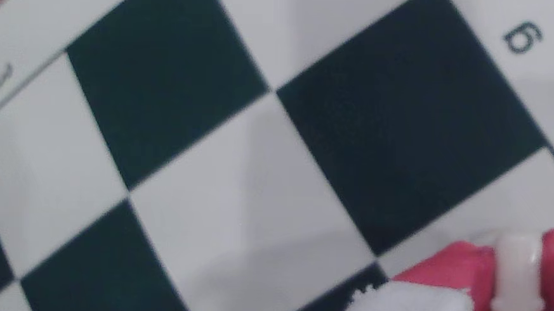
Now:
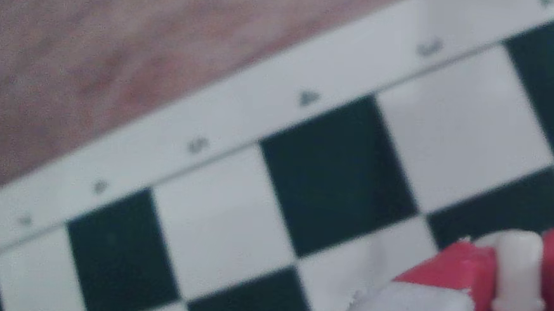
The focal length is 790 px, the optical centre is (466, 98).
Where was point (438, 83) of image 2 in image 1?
[18, 111]
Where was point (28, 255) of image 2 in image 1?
out of view
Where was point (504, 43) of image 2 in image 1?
[67, 50]
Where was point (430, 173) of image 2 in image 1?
[24, 221]
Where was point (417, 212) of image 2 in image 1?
[21, 268]
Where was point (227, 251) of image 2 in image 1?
out of view
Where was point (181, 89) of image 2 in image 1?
out of view
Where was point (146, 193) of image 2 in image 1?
out of view
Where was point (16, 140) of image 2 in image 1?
out of view
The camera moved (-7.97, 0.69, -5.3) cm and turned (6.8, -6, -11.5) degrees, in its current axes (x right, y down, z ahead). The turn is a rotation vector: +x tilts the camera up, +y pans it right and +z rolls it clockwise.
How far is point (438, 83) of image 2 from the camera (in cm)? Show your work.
Same point in image 1: (18, 111)
Lens distortion: too large to triangulate
Depth ≈ 21.6 cm
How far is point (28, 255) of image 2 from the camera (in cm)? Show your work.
Same point in image 1: out of view, so can't triangulate
Depth ≈ 21.5 cm
